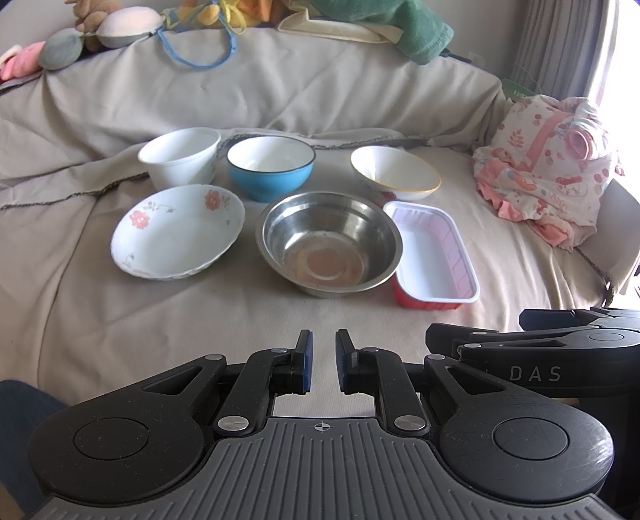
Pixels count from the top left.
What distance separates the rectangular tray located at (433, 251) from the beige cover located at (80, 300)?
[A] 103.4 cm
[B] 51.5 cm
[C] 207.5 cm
B
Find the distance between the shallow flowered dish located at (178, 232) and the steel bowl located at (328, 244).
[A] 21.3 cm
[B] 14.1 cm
A
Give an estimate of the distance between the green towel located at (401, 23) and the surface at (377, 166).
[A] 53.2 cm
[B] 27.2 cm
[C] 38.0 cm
C
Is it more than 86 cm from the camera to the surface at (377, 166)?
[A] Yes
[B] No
B
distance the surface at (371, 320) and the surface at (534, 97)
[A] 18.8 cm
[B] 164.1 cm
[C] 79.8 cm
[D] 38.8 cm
C
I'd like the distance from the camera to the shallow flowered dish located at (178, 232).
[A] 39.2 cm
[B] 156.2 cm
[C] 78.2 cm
A
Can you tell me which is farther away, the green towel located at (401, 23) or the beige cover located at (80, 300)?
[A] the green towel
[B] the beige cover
A
